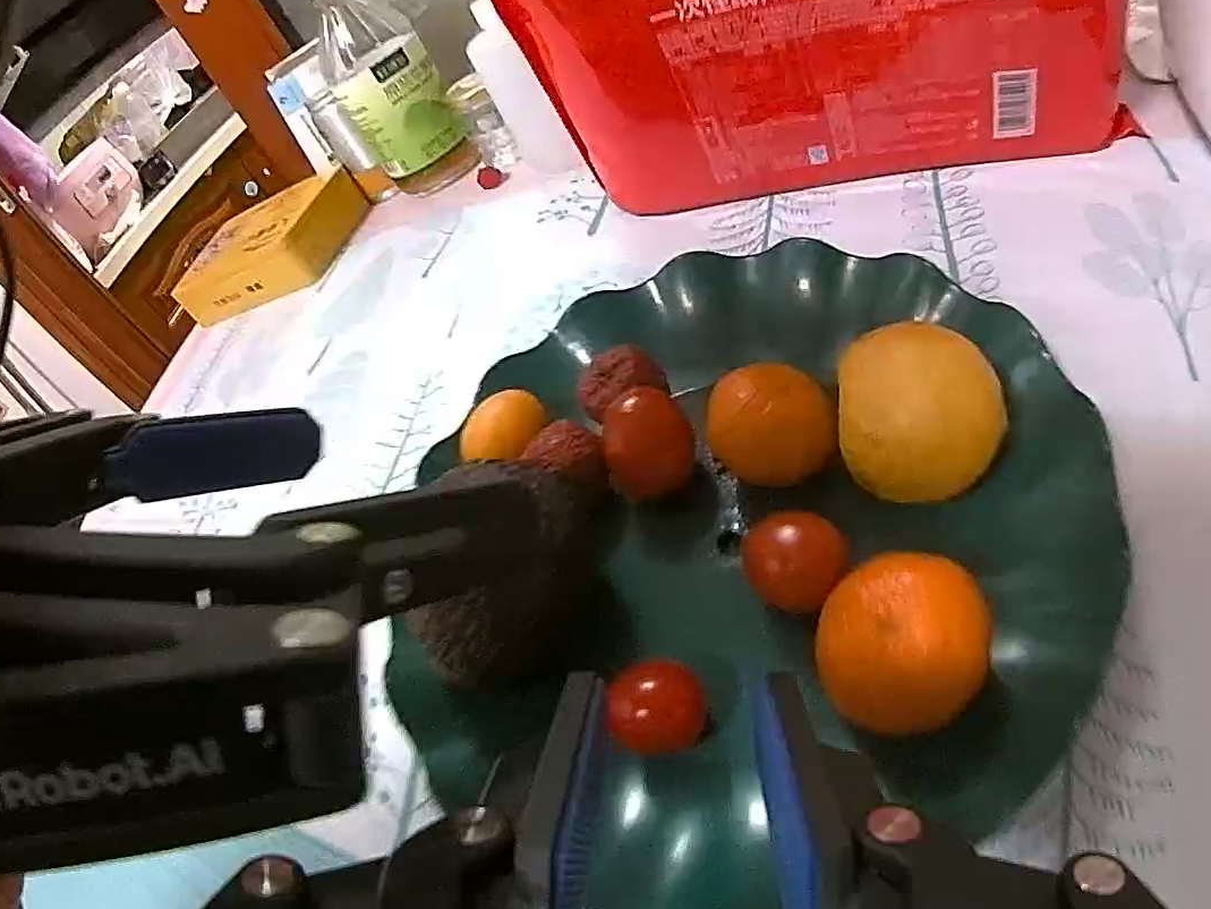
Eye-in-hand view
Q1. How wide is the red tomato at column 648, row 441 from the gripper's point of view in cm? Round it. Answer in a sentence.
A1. The width across the red tomato at column 648, row 441 works out to 3 cm.

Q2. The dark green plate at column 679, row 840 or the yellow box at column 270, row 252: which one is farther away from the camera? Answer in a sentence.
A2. As for the dark green plate at column 679, row 840 and the yellow box at column 270, row 252, the farther away is the yellow box.

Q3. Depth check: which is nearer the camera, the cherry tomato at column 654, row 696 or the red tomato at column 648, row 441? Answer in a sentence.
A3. The cherry tomato at column 654, row 696 and the red tomato at column 648, row 441 differ in depth, and the closer of them is the cherry tomato.

